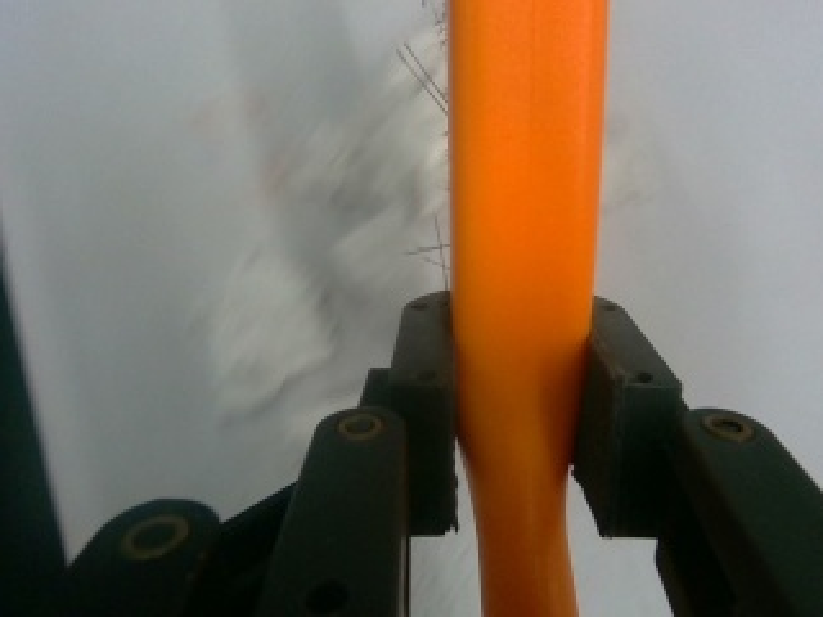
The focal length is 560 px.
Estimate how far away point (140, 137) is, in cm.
22.9
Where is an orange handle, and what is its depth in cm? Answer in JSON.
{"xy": [525, 44], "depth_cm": 7.6}
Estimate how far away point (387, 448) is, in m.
0.067
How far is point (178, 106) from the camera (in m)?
0.233
